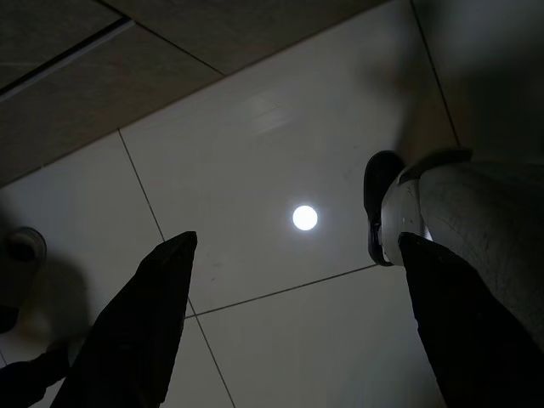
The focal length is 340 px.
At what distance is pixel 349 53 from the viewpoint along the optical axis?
0.53 metres

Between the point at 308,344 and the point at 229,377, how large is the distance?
185 millimetres

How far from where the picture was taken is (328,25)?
0.47 metres

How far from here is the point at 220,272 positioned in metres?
0.66

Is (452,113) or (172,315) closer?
(172,315)

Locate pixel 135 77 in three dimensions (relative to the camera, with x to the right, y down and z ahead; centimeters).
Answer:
(-16.8, -16.3, 41.6)

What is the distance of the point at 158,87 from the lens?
47.5 cm

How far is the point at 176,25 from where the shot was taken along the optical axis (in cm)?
33.2

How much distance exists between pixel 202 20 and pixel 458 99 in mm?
408

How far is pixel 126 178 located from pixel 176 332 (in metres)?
0.63

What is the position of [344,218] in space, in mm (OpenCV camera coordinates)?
(133, 19, 591)

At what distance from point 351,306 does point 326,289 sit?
0.06 metres

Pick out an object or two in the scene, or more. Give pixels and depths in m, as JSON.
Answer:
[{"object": "pale floor tiles", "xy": [256, 154], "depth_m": 0.599}]

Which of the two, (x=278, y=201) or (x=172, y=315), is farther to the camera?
(x=278, y=201)

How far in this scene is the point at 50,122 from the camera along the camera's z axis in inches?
18.08

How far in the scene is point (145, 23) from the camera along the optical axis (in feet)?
1.01

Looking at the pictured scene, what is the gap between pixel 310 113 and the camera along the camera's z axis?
0.56 meters

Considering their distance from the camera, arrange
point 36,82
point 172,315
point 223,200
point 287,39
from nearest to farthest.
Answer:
1. point 172,315
2. point 36,82
3. point 287,39
4. point 223,200
